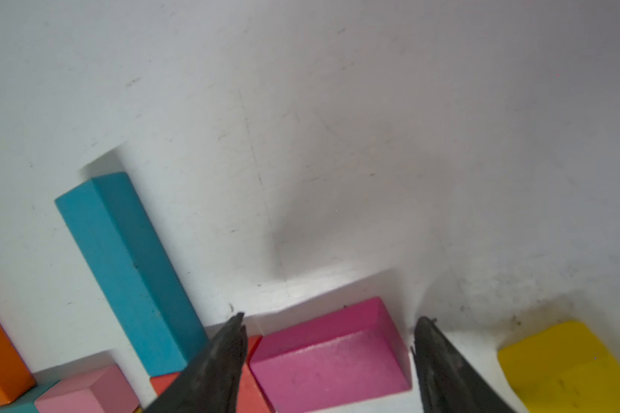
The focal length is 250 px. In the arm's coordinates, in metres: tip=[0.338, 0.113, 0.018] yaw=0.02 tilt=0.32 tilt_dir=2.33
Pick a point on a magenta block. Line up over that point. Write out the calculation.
Magenta block: at (328, 361)
Where the gripper would land: (322, 330)
Error right in the image ≈ 0.003 m
Error up in the image ≈ -0.010 m
Image right, in the arm's axes = (cos(yaw), sin(yaw)) = (cos(0.02), sin(0.02)) = (1.000, 0.020)
Image up, in the arm's axes = (-sin(yaw), cos(yaw)) = (-0.020, 1.000)
Move = error right × image right + error up × image up = 0.003 × (1.000, 0.020) + (-0.010) × (-0.020, 1.000) = (0.003, -0.010) m
Goal = tip + move = (0.338, 0.113) + (0.003, -0.010) = (0.341, 0.103) m
Distance to move = √(0.003² + (-0.010)²) = 0.010 m
Lined up already (within 0.02 m)? 0.010 < 0.02, so yes
